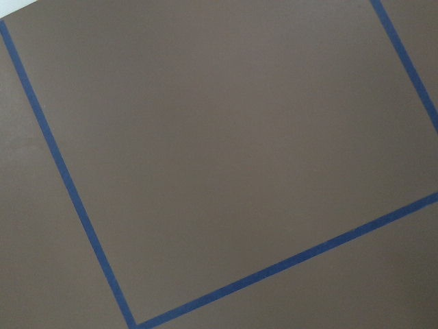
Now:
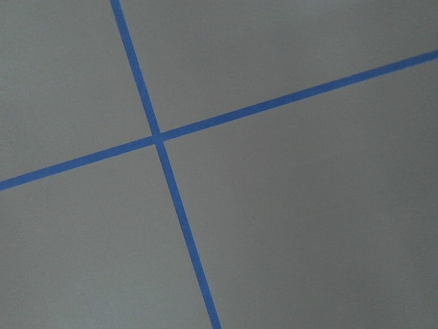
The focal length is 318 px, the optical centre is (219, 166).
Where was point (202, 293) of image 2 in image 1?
out of view
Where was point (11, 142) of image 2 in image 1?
out of view
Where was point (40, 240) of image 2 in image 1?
out of view
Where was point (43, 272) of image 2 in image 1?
out of view
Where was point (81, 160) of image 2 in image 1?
out of view
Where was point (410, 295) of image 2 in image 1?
out of view
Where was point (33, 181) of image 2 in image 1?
out of view
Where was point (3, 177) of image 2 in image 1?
out of view
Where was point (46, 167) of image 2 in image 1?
out of view
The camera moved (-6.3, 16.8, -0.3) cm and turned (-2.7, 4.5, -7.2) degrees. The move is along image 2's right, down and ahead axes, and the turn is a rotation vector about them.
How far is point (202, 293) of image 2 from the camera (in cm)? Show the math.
In image 1: out of view, so can't triangulate
Depth by eye ≈ 36.9 cm
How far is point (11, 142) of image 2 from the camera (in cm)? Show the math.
In image 1: out of view, so can't triangulate
Depth by eye ≈ 35.3 cm
